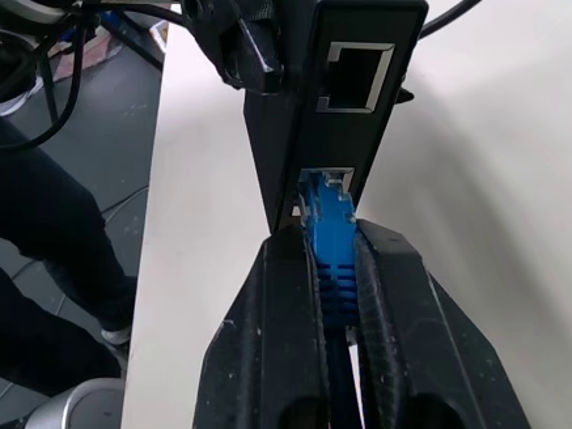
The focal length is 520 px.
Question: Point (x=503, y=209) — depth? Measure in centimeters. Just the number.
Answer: 23.1

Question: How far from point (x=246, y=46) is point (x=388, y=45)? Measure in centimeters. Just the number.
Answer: 2.7

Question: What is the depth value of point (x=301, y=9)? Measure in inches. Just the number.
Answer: 3.5

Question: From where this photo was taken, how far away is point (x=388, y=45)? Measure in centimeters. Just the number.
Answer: 8.9

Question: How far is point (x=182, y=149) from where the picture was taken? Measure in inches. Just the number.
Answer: 13.5

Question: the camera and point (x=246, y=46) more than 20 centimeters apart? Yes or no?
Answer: No.

